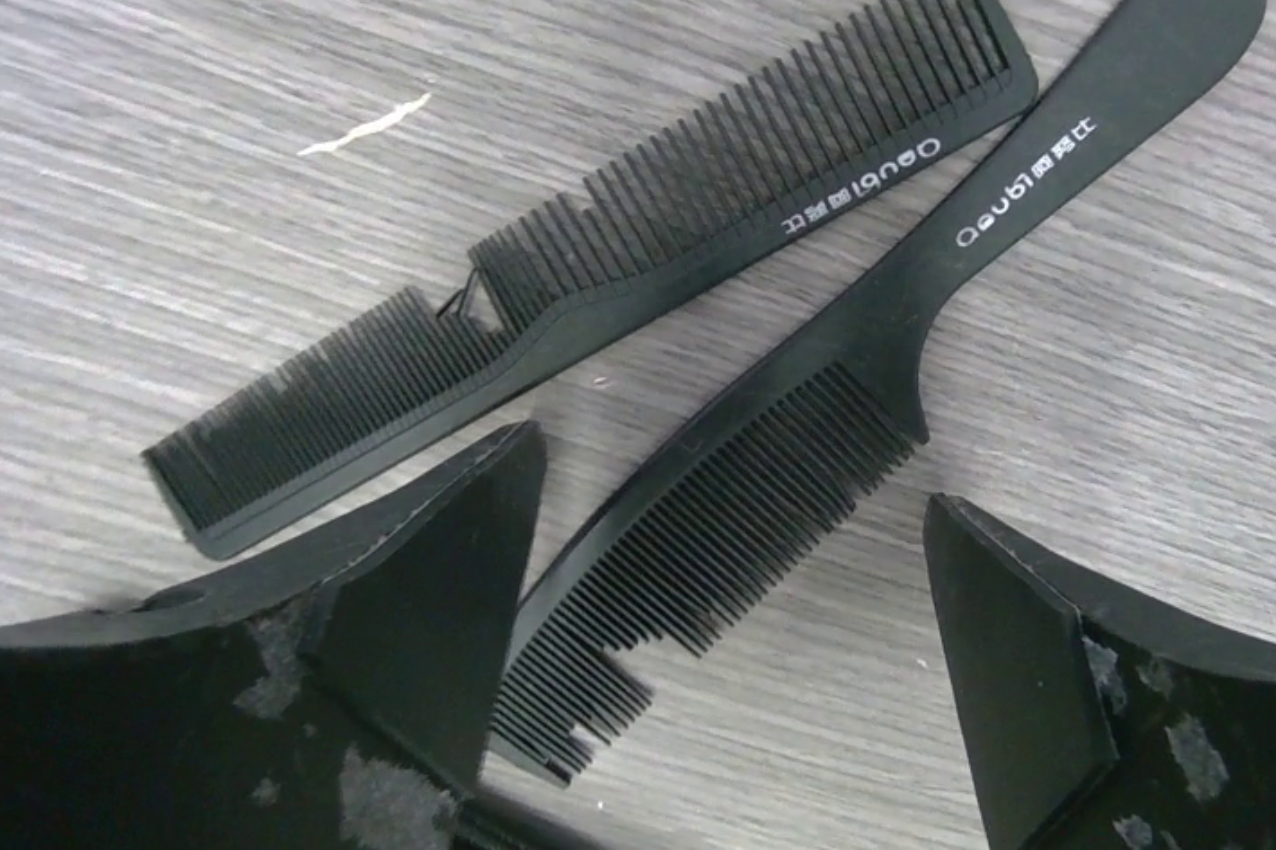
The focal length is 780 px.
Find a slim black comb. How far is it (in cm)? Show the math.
Position in the image: (753, 480)
Edges: (822, 311), (923, 416)
Apparent size = sqrt((923 - 822)^2 + (416 - 311)^2) = 146 px
Physical size ≈ 2.8 cm
Depth = focal length * physical size / apparent size = 780 * 2.8 / 146 = 15.0 cm
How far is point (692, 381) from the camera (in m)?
0.15
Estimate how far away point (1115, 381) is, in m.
0.15
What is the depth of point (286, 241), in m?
0.14
